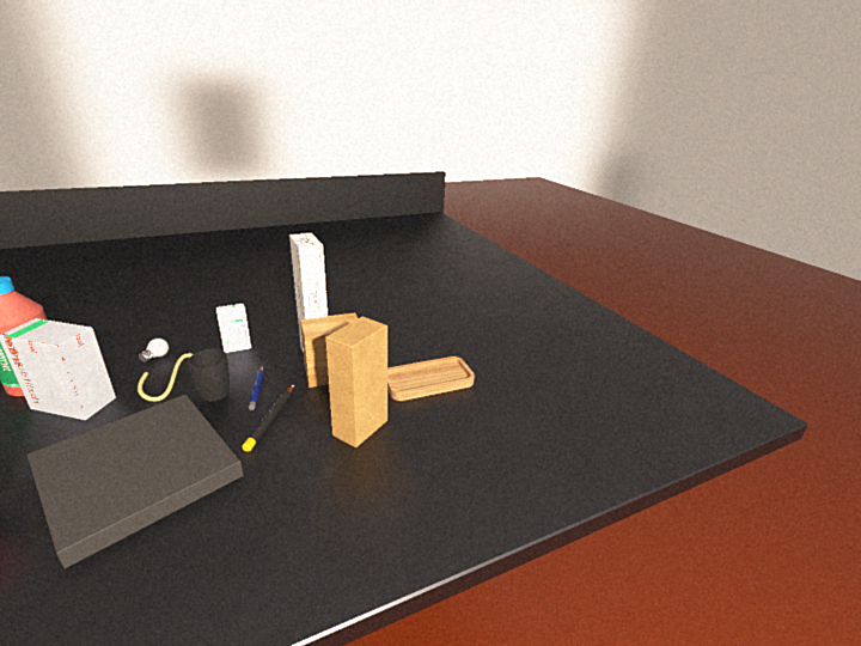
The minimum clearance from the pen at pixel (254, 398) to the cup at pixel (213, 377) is 3.2 centimetres.
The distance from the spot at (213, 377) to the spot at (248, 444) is 11.9 centimetres.
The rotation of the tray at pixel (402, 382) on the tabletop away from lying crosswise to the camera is 21 degrees.
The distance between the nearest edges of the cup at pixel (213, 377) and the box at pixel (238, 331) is 8.1 centimetres.
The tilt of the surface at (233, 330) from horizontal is 90 degrees.
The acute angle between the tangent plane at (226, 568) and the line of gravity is 90 degrees.
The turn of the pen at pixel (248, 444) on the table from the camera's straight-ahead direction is 9 degrees.
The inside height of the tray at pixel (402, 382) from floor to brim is 0.8 centimetres.
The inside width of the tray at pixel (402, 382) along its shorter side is 5.6 centimetres.
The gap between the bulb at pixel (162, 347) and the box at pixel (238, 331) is 7.8 centimetres.
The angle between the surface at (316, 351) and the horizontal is 90 degrees.
